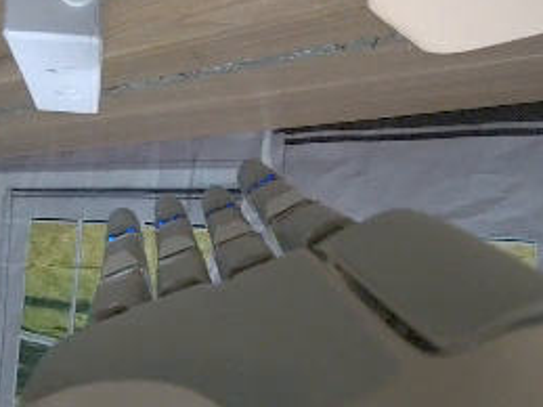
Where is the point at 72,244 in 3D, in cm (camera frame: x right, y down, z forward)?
(-36.1, 6.9, 79.7)

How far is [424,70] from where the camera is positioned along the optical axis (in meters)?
0.47

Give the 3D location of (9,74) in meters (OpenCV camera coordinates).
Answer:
(-0.236, -0.107, 0.380)

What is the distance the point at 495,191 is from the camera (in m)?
0.63

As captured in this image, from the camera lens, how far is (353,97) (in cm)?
51.8

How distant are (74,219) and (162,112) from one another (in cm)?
36.1

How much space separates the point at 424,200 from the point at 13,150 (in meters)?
0.66

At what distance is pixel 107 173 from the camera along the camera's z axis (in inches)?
30.84

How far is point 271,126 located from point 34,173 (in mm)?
499

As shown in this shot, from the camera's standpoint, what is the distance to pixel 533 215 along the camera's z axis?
622 mm

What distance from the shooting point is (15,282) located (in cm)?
83.9

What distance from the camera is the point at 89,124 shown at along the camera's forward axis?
619mm

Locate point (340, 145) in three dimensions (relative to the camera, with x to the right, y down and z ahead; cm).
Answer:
(8.7, -7.5, 68.6)

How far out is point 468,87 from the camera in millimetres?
539

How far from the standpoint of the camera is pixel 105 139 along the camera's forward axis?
707 millimetres
